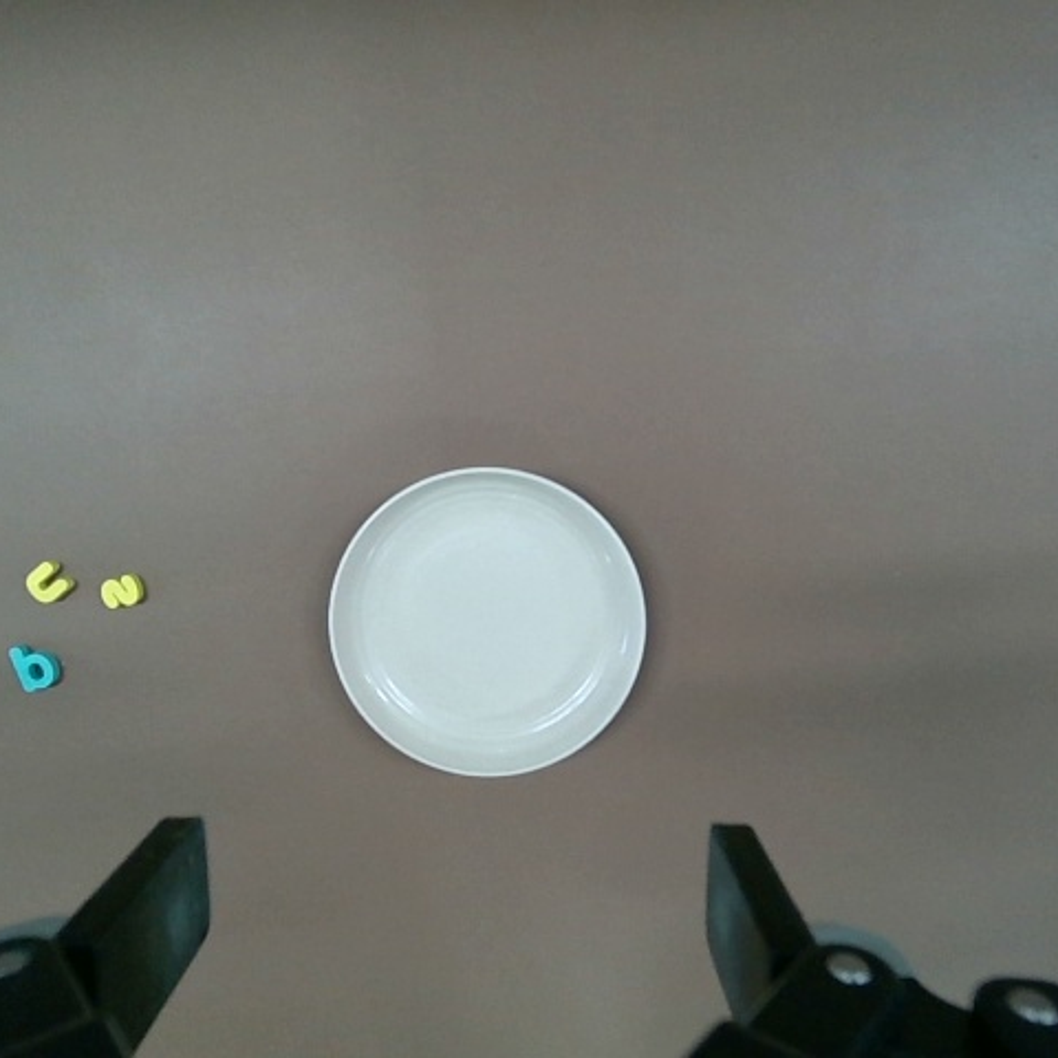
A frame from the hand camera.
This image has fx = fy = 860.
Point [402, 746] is 0.021 metres above the table.
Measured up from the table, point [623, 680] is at 0.020 metres.
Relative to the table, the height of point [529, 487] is 0.015 metres.
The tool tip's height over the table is 0.390 metres.
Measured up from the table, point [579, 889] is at 0.000 metres.
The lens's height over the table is 0.545 metres.
